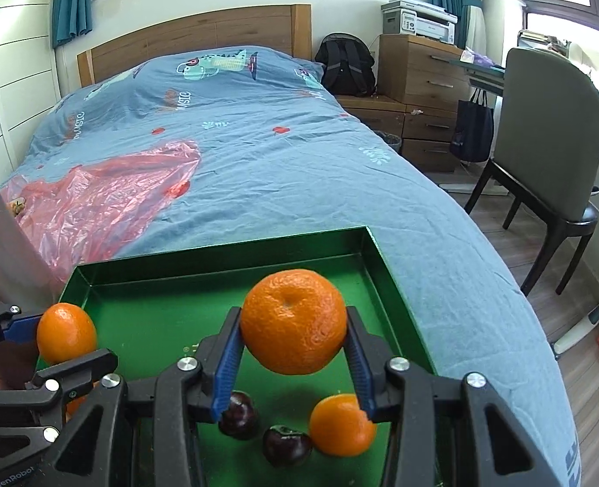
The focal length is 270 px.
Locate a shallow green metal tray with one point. (369, 252)
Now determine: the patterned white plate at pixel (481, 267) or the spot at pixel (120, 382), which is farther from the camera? Not found
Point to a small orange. (341, 426)
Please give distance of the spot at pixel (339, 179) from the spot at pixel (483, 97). 136.1 centimeters
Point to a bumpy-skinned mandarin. (294, 321)
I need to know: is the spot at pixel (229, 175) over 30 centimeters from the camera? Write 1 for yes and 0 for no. 1
